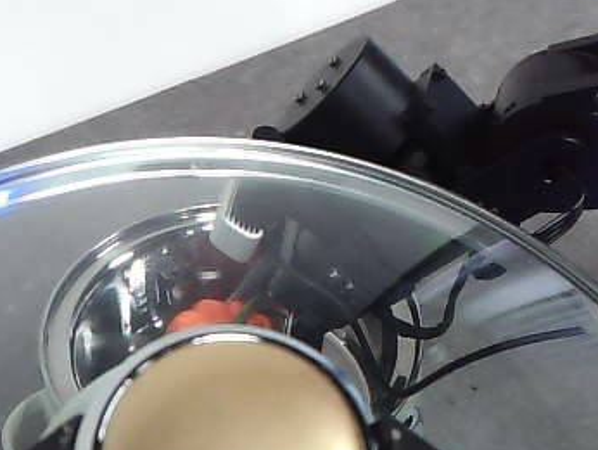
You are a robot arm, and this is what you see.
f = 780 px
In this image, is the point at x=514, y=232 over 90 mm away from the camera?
yes
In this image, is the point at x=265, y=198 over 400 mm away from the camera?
no
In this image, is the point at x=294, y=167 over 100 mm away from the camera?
yes
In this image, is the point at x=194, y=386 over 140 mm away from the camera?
no
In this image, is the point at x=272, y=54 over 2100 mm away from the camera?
no
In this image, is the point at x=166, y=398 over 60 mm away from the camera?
yes
